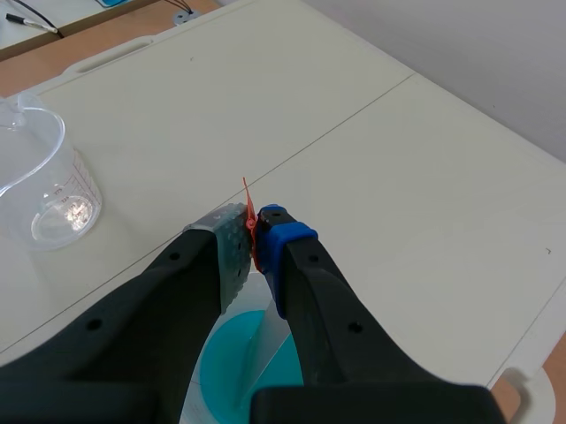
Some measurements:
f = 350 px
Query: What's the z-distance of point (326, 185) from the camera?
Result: 0.343 meters
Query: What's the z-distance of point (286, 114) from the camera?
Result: 0.390 meters
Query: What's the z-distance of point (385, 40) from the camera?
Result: 0.592 meters
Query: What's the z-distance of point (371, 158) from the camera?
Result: 0.362 meters
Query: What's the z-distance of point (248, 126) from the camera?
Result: 0.379 meters
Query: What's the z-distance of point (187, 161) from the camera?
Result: 0.352 meters
